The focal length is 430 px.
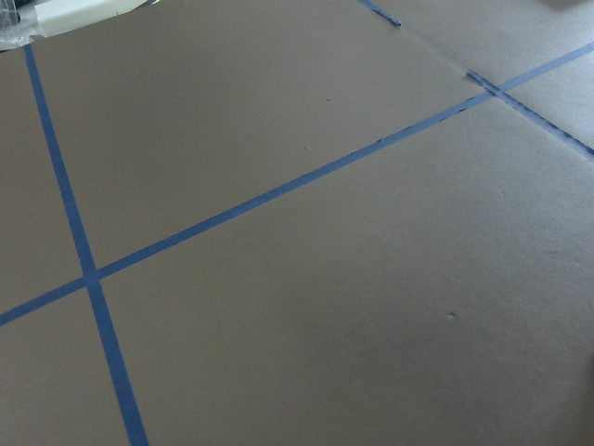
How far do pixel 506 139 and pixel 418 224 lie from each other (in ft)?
0.417

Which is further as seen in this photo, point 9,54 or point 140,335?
point 9,54

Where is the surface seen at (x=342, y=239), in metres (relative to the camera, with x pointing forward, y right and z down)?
(0.333, 0.034, 0.011)

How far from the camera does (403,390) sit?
263 millimetres

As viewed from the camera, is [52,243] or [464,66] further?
[464,66]

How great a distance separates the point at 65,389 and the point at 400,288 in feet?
0.765

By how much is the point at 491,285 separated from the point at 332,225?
12.2 centimetres

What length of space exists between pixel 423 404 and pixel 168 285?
0.193 meters

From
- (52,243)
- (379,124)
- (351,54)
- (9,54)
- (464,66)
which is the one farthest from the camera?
(9,54)

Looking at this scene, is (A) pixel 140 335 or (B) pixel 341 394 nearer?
(B) pixel 341 394

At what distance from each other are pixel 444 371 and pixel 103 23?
1.914ft

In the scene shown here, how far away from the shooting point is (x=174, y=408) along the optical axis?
0.879 feet

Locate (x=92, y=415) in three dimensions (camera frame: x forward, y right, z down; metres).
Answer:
(0.269, -0.128, 0.119)

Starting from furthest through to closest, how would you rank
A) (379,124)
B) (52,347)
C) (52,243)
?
(379,124) > (52,243) > (52,347)

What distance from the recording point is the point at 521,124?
1.288 feet

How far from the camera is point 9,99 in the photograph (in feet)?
1.577

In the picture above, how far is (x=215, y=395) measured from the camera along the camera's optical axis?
10.65 inches

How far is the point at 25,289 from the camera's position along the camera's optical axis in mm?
328

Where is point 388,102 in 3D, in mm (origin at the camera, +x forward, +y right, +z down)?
(427, 90, -121)

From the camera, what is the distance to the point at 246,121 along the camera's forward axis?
16.78 inches

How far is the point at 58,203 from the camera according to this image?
37.9 cm

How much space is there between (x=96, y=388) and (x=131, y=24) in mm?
471

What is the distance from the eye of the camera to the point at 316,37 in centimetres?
50.8
